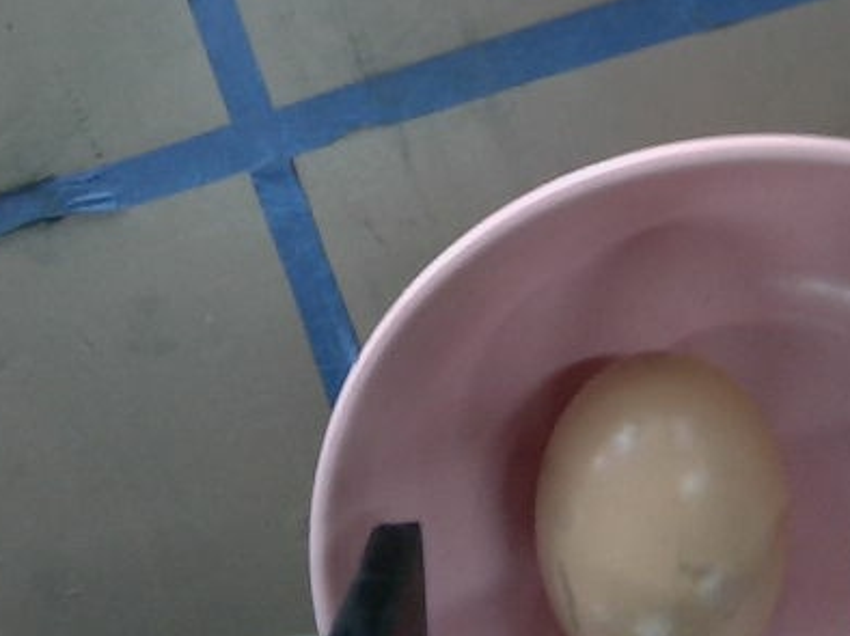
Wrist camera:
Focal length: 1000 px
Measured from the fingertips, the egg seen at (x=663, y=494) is 1.3 cm away.
